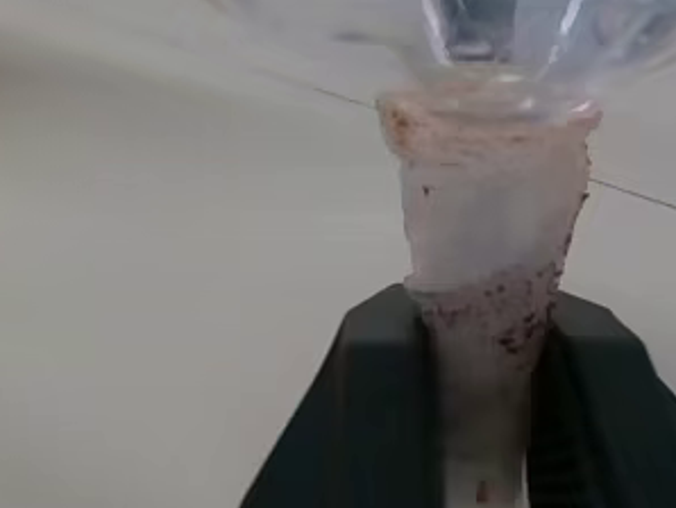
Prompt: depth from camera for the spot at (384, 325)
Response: It's 0.080 m away.

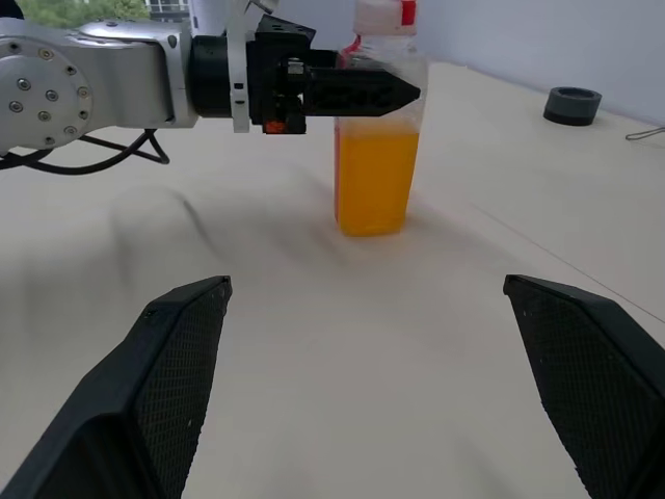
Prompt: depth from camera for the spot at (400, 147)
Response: It's 0.284 m away.

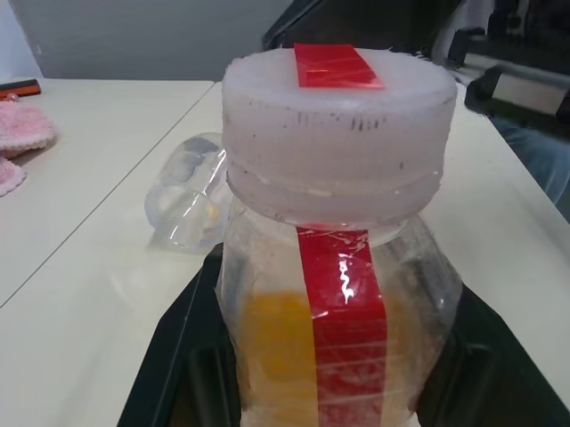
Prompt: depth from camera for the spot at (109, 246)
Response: It's 0.261 m away.

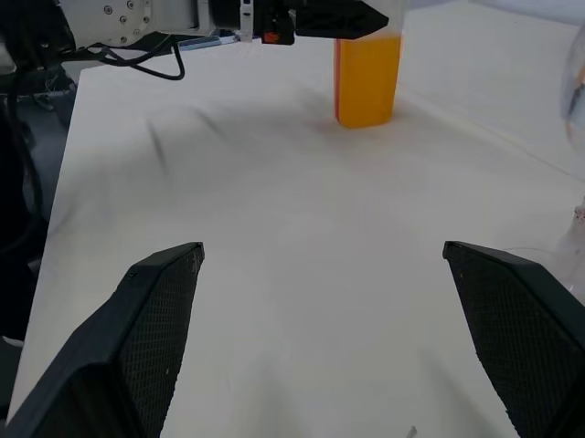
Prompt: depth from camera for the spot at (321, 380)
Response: It's 0.166 m away.

